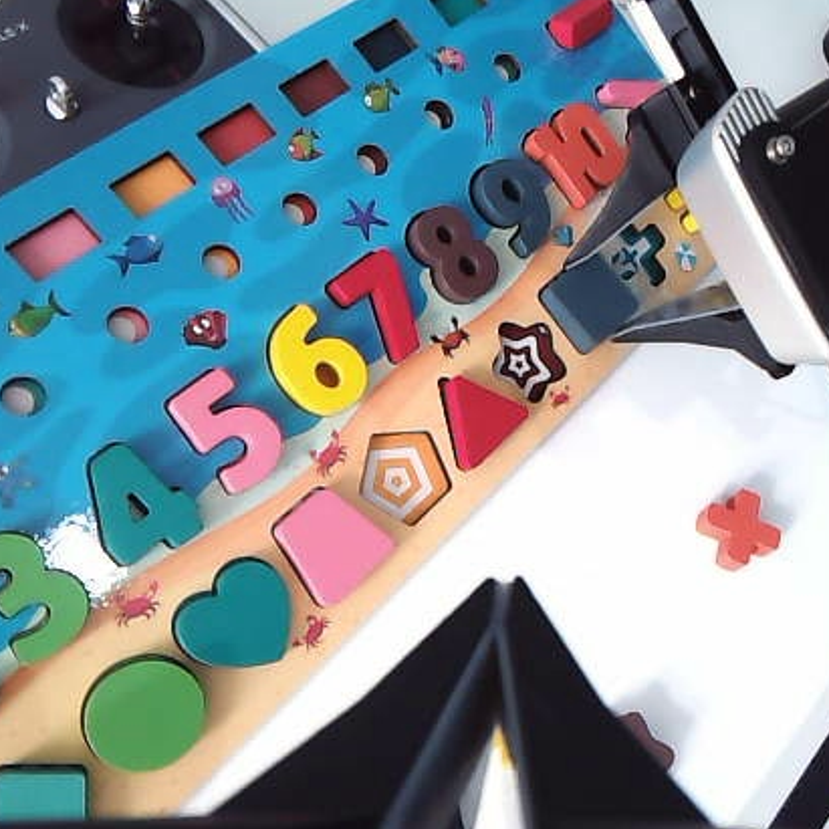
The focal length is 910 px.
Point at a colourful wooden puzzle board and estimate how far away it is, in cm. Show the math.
Position in the image: (388, 464)
Edges: (98, 145), (360, 620)
Size in the image = sqrt((360 - 98)**2 + (620 - 145)**2) = 542 px
Actual size ~ 18.4 cm
Distance = focal length * actual size / size in the image = 910 * 18.4 / 542 = 30.9 cm
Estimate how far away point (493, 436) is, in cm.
35.5
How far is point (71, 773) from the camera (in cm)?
26.9
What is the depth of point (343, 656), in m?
0.321
